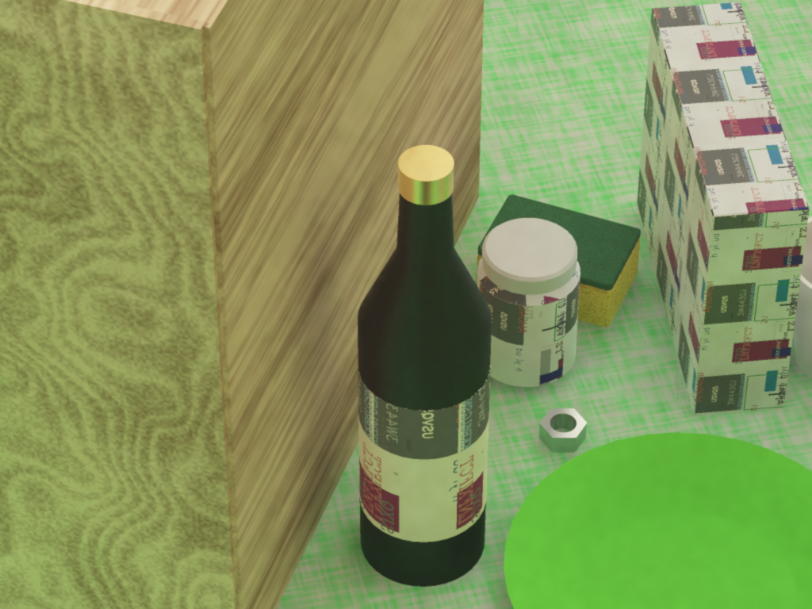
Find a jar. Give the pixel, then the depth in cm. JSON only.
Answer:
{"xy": [530, 300], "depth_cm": 179.3}

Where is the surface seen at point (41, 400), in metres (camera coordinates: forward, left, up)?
(1.573, 0.199, -0.053)

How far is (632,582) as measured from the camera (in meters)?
1.724

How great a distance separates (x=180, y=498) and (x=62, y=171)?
22.9 cm

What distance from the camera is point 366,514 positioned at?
171.2cm

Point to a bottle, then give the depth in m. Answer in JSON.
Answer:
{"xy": [423, 392], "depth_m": 1.613}

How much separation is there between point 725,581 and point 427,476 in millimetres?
201

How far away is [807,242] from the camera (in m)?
1.842

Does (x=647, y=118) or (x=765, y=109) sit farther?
(x=647, y=118)

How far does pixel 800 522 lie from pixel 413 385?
286mm

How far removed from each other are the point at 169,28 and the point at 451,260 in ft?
0.935

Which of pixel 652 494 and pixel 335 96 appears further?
pixel 652 494

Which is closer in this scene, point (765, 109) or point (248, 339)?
point (248, 339)

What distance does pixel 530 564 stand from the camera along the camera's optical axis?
5.628 ft

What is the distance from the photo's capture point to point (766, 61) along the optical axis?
6.878 ft

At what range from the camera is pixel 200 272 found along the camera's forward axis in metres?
1.464

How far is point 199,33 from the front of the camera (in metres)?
1.356

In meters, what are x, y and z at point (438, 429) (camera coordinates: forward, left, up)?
(1.635, -0.018, -0.071)

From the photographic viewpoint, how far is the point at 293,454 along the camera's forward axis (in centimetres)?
167.3
